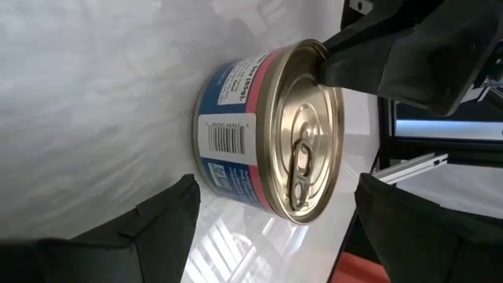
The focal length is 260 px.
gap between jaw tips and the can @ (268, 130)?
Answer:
The gap is 3.0 centimeters.
